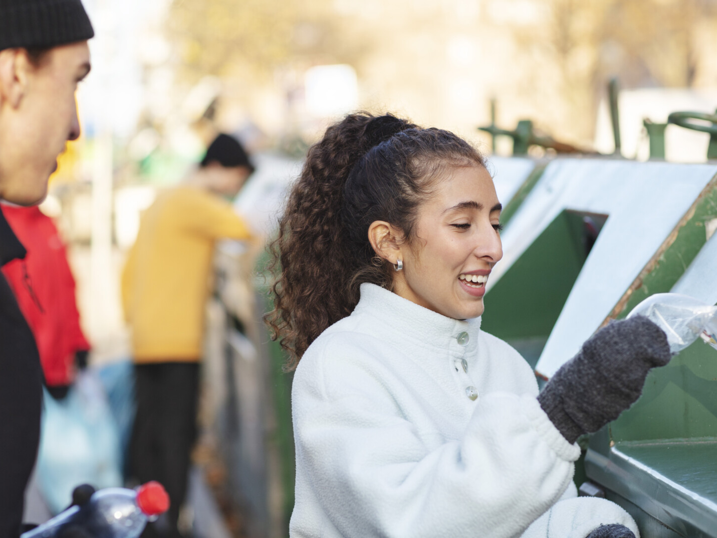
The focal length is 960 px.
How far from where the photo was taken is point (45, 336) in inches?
179

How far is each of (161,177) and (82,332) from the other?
11.1 metres

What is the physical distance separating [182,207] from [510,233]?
2.62 meters

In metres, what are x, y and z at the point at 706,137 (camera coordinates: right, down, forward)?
(2.87, -1.09, 7.87)

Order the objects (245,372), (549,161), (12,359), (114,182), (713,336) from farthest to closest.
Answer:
1. (114,182)
2. (245,372)
3. (549,161)
4. (713,336)
5. (12,359)

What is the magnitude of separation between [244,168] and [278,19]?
1981 centimetres

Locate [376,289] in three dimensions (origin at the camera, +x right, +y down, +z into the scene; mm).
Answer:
(31, 35, 1664)

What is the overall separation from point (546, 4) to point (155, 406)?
36.8 ft

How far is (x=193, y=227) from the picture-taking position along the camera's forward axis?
486cm

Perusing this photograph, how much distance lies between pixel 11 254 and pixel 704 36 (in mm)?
20869

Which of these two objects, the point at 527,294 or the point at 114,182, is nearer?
the point at 527,294

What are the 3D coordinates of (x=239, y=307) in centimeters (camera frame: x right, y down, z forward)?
(-58, 19, 471)

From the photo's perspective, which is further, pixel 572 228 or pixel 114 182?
pixel 114 182

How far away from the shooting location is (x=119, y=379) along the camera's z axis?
17.0 ft

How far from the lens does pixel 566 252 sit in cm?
247

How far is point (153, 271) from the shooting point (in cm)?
489

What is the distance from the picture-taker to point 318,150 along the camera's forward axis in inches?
72.9

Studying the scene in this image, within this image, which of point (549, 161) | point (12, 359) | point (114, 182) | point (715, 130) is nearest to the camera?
point (12, 359)

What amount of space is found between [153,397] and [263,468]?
824 mm

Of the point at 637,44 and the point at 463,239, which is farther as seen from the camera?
the point at 637,44

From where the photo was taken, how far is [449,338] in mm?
1640

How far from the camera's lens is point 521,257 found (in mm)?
2414

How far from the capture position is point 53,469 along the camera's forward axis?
4.39 metres
